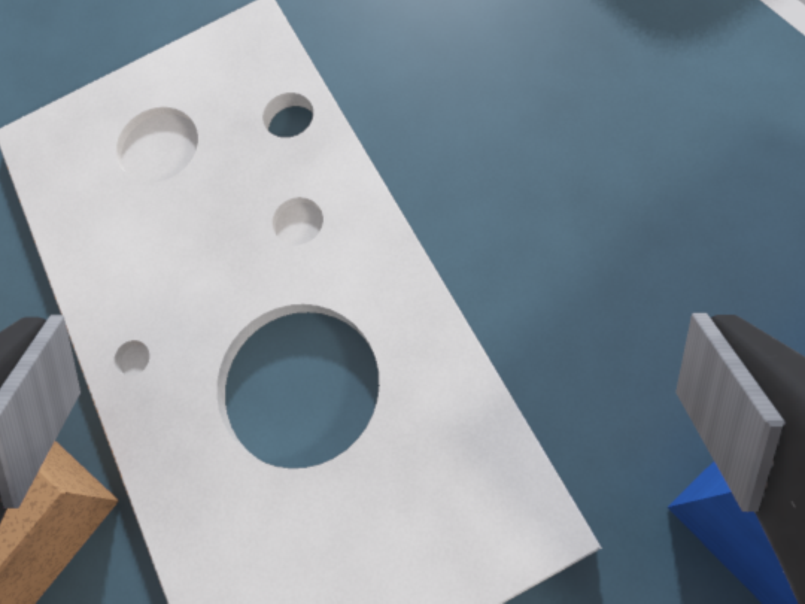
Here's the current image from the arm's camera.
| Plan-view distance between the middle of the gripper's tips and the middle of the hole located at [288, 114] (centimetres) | 10.9 |
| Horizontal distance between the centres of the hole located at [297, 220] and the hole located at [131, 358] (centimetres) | 6.4 |
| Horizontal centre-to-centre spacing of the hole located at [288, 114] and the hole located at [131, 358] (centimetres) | 9.1 |
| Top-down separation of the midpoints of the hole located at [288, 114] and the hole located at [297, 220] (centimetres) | 3.8 |
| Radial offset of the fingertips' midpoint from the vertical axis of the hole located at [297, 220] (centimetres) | 7.3 |
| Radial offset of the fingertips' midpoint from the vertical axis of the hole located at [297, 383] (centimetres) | 3.5 |
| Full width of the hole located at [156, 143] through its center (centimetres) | 2.8 |
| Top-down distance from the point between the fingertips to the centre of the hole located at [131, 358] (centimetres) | 8.5 |
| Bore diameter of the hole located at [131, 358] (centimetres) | 1.1 |
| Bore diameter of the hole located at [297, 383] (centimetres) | 4.7 |
